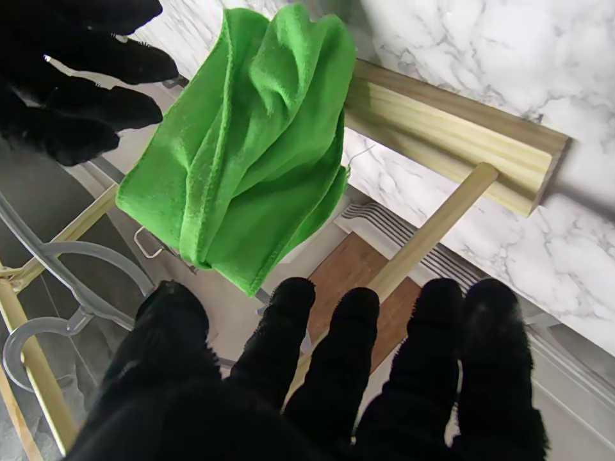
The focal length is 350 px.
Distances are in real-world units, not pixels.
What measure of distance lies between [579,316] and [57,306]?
2.627 ft

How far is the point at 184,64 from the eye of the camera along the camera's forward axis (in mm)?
698

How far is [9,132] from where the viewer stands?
16.7cm

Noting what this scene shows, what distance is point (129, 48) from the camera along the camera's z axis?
0.20 m

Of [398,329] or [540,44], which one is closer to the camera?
[540,44]

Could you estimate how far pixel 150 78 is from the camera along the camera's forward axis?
0.678 ft

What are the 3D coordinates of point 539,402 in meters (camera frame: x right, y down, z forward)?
(0.283, 0.210, 0.421)

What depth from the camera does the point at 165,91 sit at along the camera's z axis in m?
0.81

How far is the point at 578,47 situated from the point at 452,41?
6.3 cm

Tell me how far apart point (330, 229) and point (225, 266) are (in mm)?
307

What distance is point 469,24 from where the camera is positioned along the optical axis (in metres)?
0.18

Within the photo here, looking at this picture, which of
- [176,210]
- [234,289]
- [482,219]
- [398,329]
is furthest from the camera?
[234,289]

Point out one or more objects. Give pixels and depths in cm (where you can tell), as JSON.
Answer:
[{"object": "hanger", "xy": [51, 256]}, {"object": "towel", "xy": [246, 147], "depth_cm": 23.7}]

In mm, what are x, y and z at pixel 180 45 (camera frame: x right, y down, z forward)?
(-216, -314, 602)

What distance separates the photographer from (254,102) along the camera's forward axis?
242 millimetres

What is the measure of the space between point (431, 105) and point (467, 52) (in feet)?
0.13

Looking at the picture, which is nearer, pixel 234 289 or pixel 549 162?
pixel 549 162

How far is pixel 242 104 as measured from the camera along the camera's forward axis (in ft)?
0.80
